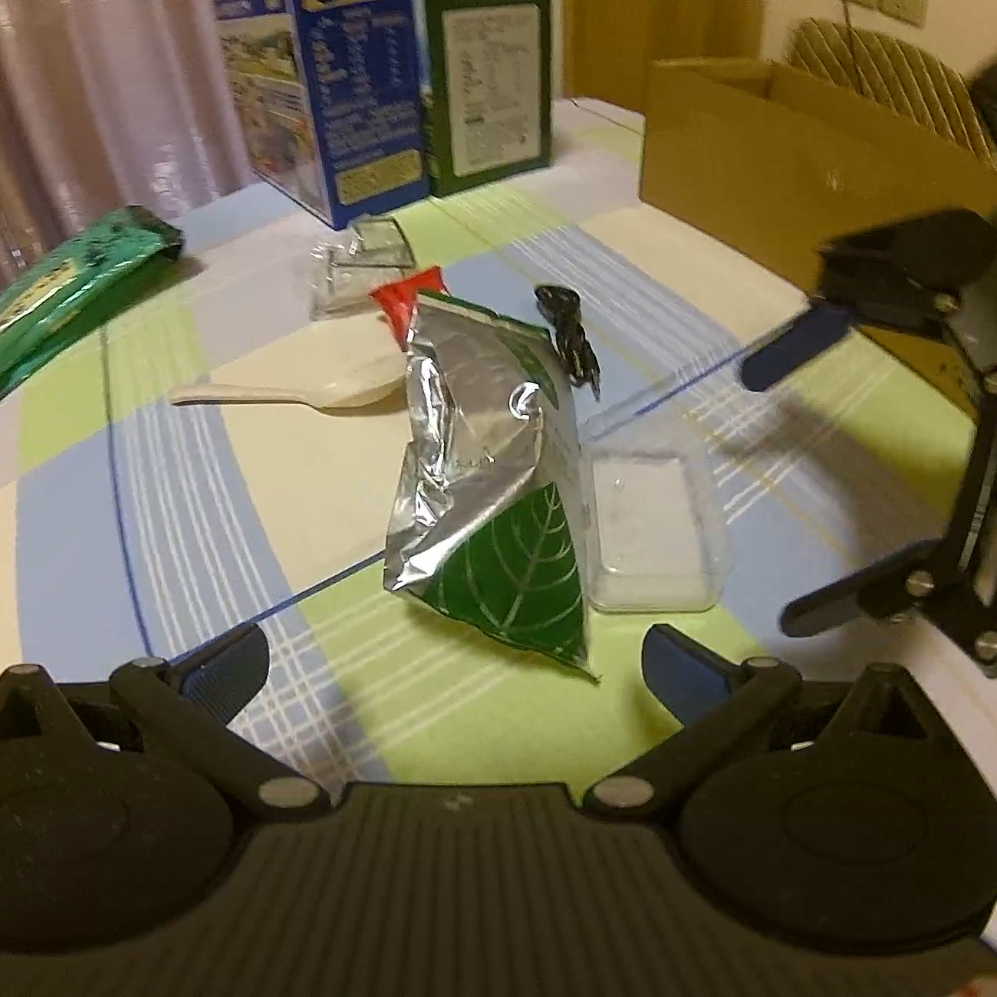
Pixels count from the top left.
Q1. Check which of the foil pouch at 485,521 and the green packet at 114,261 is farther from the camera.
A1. the green packet

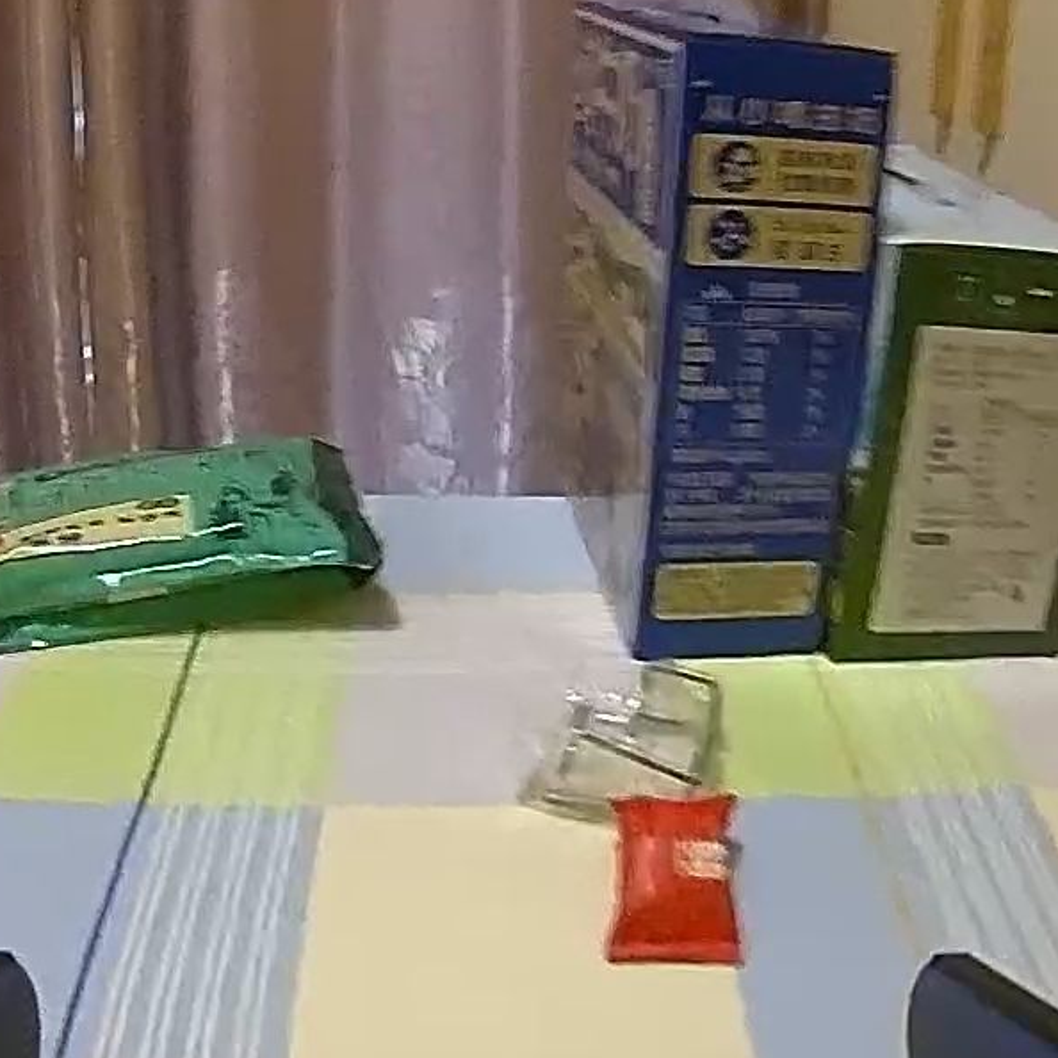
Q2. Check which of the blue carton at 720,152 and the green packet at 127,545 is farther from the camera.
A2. the green packet

